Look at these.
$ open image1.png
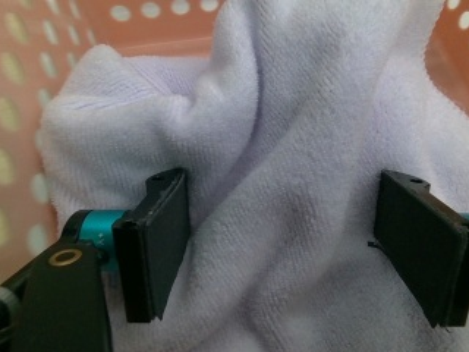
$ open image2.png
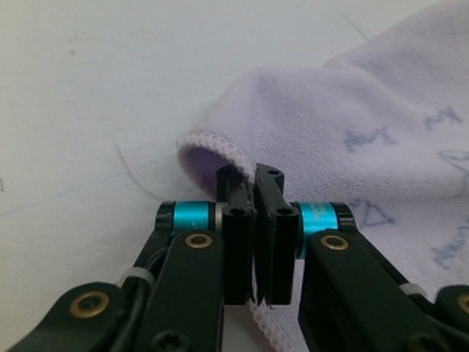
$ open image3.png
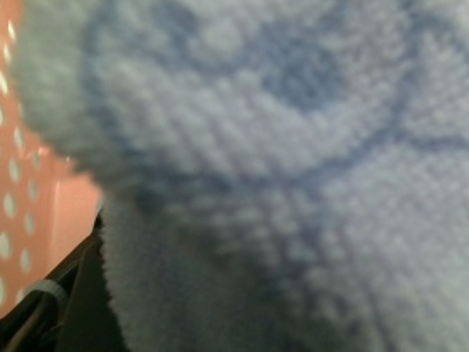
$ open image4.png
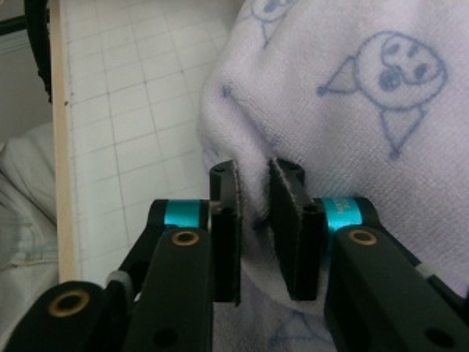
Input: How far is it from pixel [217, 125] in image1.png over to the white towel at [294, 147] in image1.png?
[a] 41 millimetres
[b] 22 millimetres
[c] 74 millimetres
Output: [b]
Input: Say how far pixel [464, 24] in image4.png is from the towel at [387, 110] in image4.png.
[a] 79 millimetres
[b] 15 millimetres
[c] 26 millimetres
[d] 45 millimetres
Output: [c]
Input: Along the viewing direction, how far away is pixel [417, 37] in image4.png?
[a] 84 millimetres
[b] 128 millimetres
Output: [a]
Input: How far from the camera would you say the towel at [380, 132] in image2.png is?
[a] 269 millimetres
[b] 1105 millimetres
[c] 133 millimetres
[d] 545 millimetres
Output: [c]
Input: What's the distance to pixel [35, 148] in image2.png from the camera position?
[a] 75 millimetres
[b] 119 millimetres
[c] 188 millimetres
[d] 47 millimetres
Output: [b]
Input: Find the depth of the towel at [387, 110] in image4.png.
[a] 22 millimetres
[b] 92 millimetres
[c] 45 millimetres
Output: [b]
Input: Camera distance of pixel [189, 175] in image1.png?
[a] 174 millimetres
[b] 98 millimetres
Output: [b]
